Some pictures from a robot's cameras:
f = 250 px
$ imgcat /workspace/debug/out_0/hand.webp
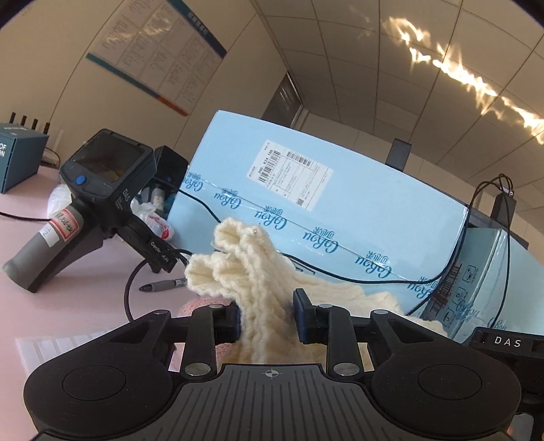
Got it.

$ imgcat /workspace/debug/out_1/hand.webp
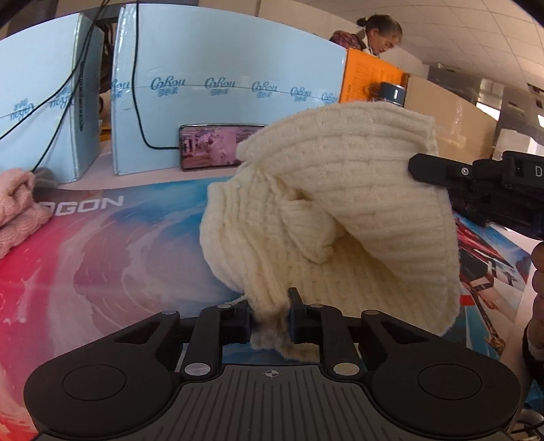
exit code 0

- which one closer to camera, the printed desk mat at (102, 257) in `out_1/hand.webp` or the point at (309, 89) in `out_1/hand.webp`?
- the printed desk mat at (102, 257) in `out_1/hand.webp`
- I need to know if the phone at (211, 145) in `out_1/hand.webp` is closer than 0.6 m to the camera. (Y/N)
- Y
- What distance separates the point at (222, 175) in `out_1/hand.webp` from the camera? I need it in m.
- Roughly 0.38 m.
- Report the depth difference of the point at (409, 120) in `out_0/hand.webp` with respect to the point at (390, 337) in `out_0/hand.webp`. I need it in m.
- The point at (409, 120) in `out_0/hand.webp` is farther by 2.74 m.
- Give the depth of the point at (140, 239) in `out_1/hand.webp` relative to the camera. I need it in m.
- The camera is 0.22 m from the point at (140, 239) in `out_1/hand.webp`.
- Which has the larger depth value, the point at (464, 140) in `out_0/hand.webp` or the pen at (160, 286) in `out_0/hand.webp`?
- The point at (464, 140) in `out_0/hand.webp` lies farther out.
